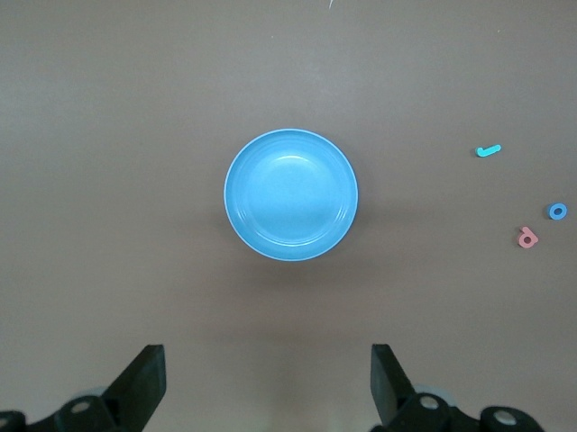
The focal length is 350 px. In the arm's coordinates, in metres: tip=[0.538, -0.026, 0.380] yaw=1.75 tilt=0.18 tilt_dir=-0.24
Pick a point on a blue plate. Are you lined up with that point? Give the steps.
Blue plate: at (291, 193)
Going straight down, the gripper lands at: (302, 197)
Gap right in the picture ≈ -0.017 m
Gap up in the picture ≈ 0.007 m
Picture right, in the arm's axes = (cos(yaw), sin(yaw)) = (cos(1.75), sin(1.75)) = (-0.178, 0.984)
Picture up, in the arm's axes = (-sin(yaw), cos(yaw)) = (-0.984, -0.178)
Move = gap right × picture right + gap up × picture up = -0.017 × (-0.178, 0.984) + 0.007 × (-0.984, -0.178) = (-0.004, -0.018) m
New position = tip + move = (0.538, -0.026) + (-0.004, -0.018) = (0.534, -0.044) m
Distance to move = √((-0.004)² + (-0.018)²) = 0.018 m
Lined up (within 0.02 m)? 0.018 < 0.02, so yes
